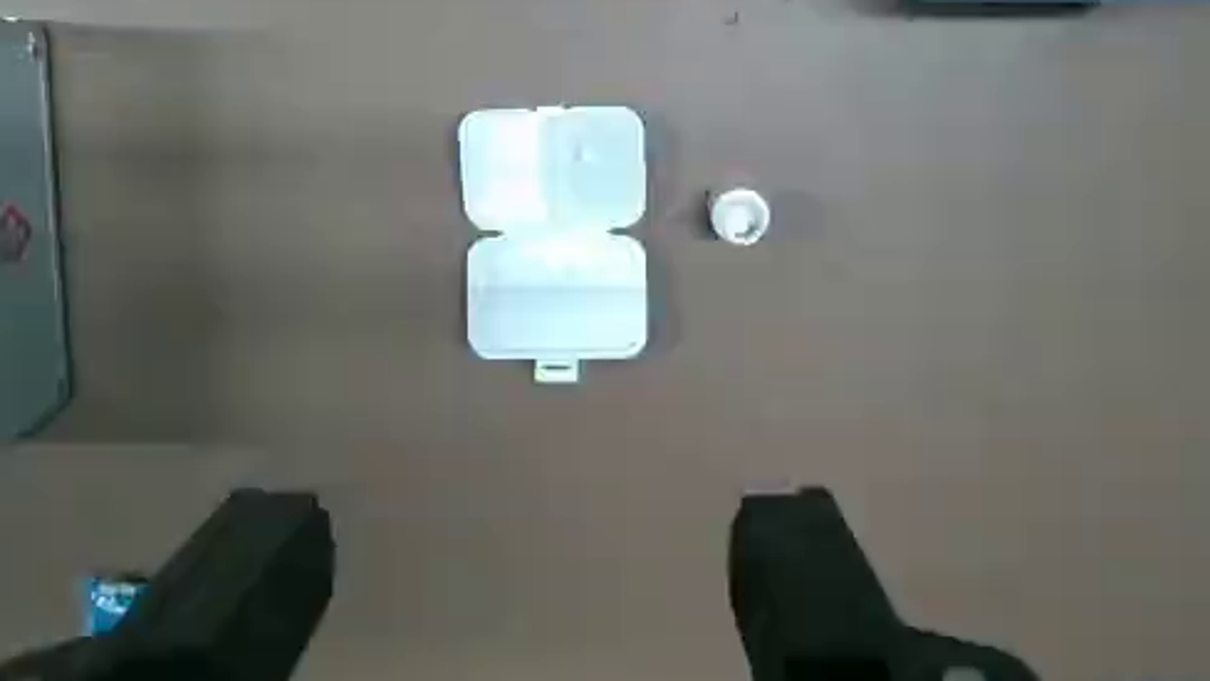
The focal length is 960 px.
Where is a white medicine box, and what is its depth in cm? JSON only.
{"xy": [555, 234], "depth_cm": 58.9}
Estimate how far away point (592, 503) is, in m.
0.63
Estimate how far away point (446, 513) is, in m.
0.63
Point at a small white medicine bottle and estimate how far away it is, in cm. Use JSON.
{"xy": [738, 219], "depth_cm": 55.6}
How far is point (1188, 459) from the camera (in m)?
0.61
